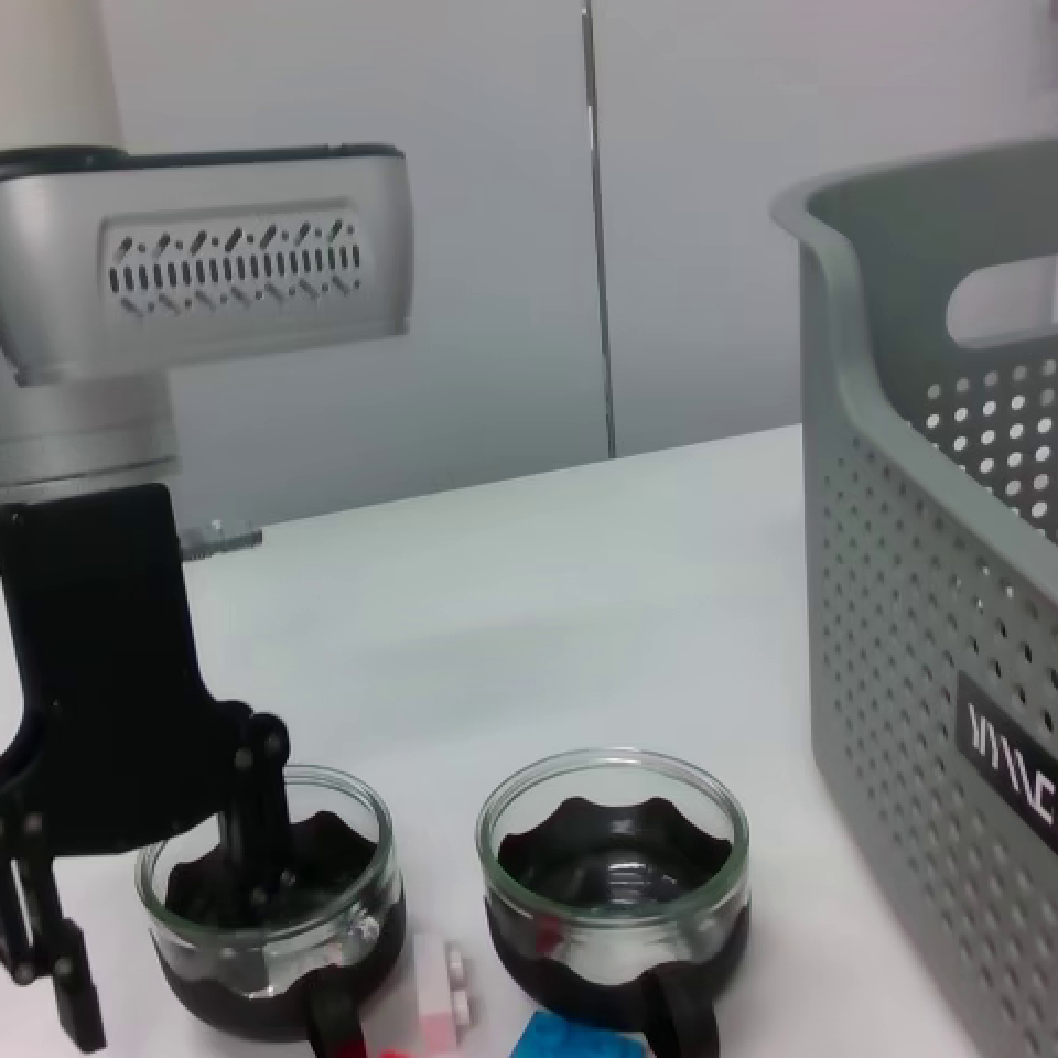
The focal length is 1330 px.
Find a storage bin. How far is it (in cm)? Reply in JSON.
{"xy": [946, 554], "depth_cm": 30.6}
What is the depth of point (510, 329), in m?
0.751
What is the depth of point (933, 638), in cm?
32.0
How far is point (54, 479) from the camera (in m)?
0.318
